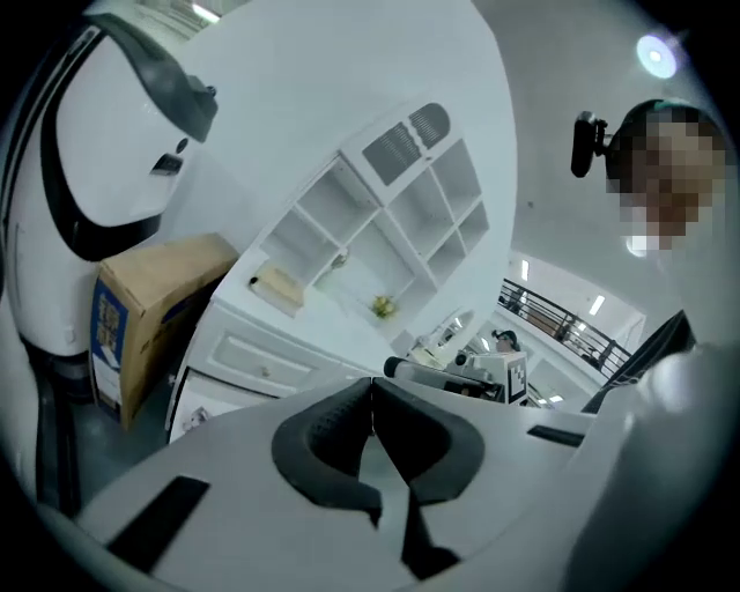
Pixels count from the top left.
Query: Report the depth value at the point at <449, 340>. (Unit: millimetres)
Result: 2230 mm
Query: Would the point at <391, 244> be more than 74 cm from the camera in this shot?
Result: yes
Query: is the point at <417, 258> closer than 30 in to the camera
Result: no
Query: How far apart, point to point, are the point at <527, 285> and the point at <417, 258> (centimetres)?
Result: 633.5 cm
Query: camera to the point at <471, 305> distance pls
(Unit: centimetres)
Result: 204.4 cm
